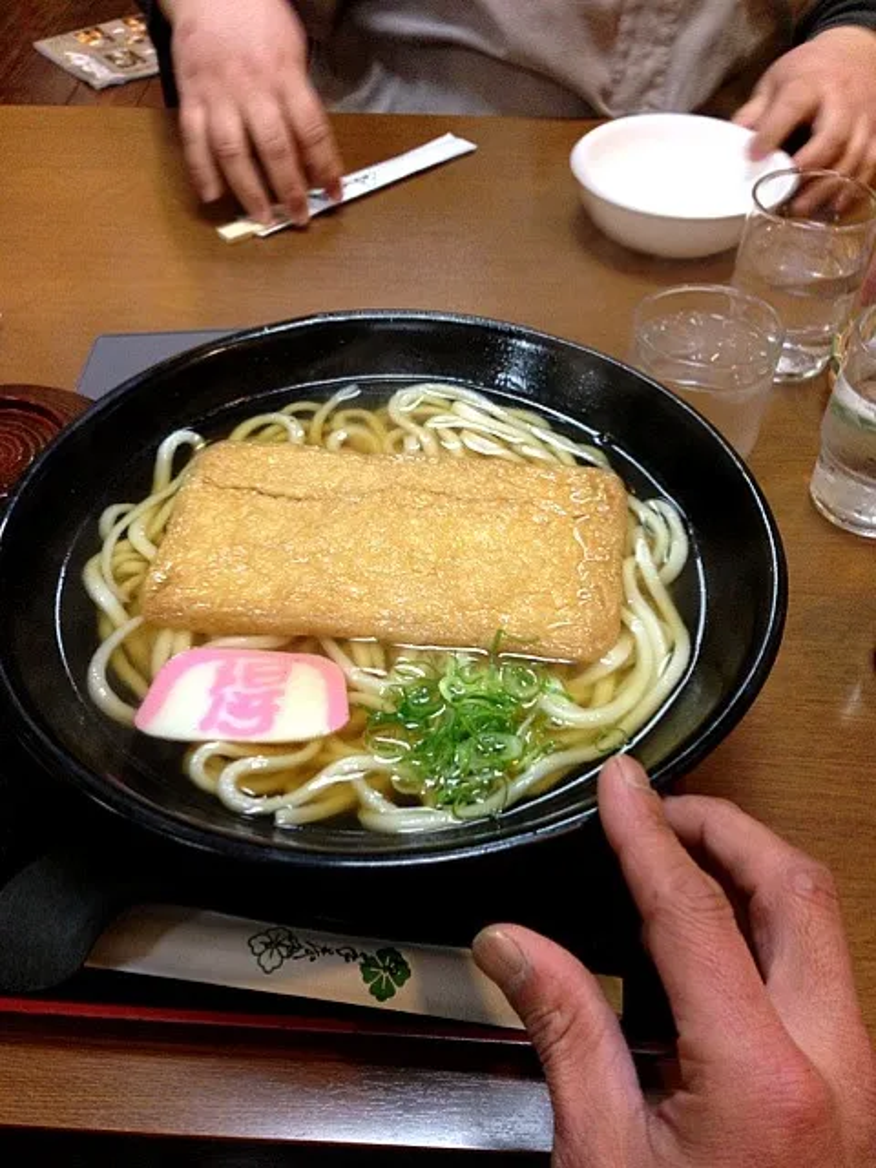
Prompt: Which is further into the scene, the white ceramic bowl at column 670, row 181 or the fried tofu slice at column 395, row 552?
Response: white ceramic bowl

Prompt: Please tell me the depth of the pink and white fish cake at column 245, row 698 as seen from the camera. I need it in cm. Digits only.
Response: 52.8

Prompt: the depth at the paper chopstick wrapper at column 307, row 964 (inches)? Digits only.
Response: 19.1

